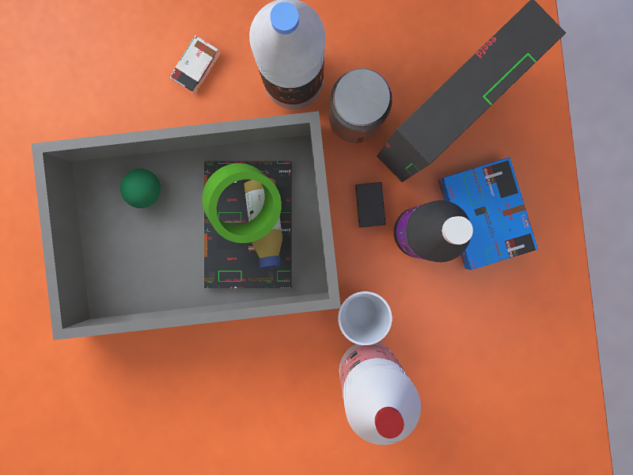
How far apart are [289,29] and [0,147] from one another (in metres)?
0.544

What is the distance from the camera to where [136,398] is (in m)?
1.082

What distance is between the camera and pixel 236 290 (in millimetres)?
1079

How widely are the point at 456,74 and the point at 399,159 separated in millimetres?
161

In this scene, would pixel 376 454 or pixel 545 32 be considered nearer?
pixel 545 32

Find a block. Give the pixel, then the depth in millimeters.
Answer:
(370,204), 1061 millimeters

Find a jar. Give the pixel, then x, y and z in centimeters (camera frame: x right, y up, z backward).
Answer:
(359, 104), at (5.5, 16.8, -93.1)

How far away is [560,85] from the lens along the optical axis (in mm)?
1082

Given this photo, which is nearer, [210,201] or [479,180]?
[210,201]

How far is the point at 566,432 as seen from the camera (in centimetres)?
108.2

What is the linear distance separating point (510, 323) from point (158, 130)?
57.5cm

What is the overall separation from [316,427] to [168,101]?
1.733 ft

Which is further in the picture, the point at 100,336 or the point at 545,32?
the point at 100,336

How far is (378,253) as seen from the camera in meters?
1.082

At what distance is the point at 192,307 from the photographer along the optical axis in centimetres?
107.9

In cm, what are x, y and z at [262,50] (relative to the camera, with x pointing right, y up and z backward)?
(-6.2, 21.2, -83.2)

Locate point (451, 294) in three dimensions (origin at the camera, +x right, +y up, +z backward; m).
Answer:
(0.199, -0.085, -1.082)

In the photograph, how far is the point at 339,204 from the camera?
3.551 feet

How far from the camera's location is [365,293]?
99.3 cm
